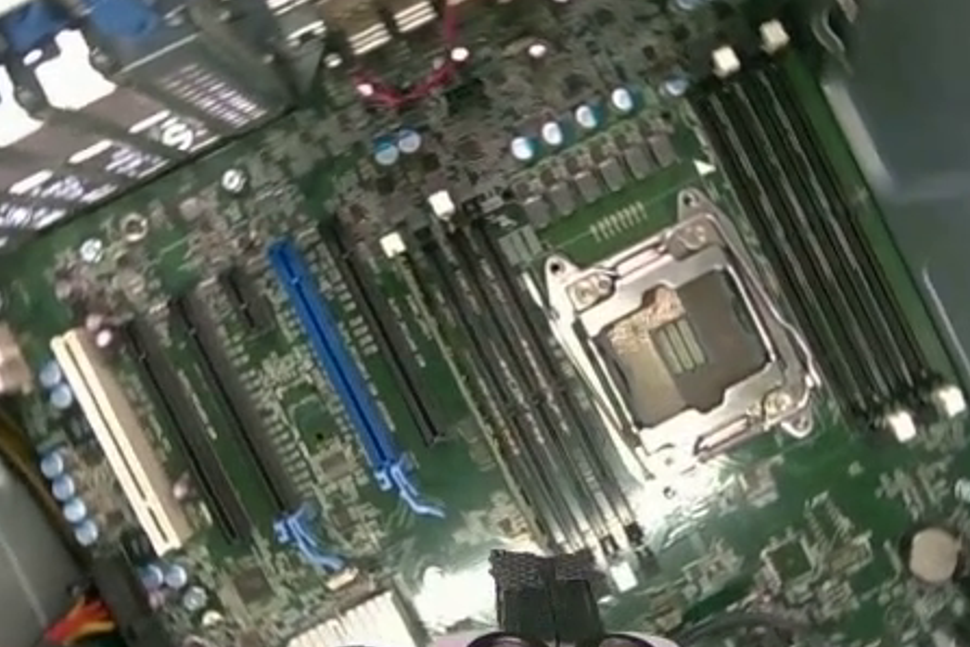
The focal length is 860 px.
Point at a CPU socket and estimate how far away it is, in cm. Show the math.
Location: (693, 363)
Opposite edges: (597, 393), (766, 292)
Size in pixels = sqrt((766 - 597)**2 + (393 - 292)**2) = 197 px
Physical size ~ 7.4 cm
Distance = focal length * physical size / size in pixels = 860 * 7.4 / 197 = 32.3 cm
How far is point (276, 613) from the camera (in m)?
0.317
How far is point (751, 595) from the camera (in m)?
0.323
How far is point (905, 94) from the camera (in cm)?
27.6
